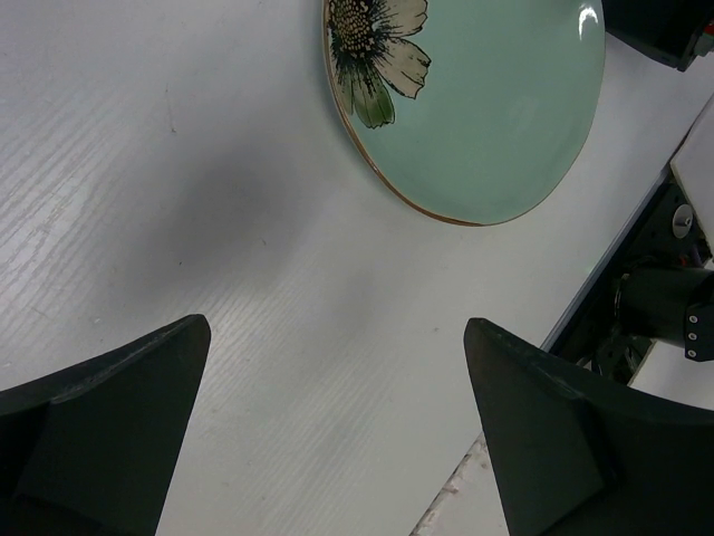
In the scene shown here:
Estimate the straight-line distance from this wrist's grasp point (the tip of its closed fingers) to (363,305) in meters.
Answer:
0.111

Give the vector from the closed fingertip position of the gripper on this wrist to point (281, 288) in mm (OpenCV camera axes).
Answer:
(-33, -10, 85)

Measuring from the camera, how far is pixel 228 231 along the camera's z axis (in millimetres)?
217

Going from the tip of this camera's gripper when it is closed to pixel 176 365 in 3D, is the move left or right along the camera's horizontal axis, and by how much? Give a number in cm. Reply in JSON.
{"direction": "left", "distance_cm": 4.5}

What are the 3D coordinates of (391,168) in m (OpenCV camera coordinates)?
(0.022, -0.060, 0.245)

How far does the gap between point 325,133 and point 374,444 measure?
0.640ft

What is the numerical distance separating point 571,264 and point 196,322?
11.54 inches

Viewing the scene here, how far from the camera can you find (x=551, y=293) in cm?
33.1

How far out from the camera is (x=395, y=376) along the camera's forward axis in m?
0.280

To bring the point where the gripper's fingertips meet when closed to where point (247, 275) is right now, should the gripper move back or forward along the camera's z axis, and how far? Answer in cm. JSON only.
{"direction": "forward", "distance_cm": 7.6}

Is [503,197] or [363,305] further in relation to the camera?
[503,197]

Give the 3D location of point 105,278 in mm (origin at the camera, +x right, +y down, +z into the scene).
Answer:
(-112, 2, 197)

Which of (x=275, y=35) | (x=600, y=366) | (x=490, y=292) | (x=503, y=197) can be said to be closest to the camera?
(x=275, y=35)

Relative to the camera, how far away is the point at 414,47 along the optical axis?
0.776 ft

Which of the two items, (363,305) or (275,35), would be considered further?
(363,305)

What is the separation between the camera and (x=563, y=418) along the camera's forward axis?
8.2cm

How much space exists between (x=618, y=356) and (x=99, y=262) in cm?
39.5

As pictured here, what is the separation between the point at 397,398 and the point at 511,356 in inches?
7.33

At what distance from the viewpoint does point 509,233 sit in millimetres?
300

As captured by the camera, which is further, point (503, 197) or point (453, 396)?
point (453, 396)

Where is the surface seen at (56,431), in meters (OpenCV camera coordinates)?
(-0.051, 0.027, 0.074)

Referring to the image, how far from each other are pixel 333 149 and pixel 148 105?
0.090m

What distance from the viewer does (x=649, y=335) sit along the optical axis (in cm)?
33.7

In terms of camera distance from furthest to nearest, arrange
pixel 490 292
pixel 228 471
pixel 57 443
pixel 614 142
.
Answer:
pixel 614 142 > pixel 490 292 > pixel 228 471 > pixel 57 443

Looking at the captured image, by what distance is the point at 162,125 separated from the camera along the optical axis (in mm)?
195

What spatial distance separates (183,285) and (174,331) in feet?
0.307

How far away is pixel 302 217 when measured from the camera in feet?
0.762
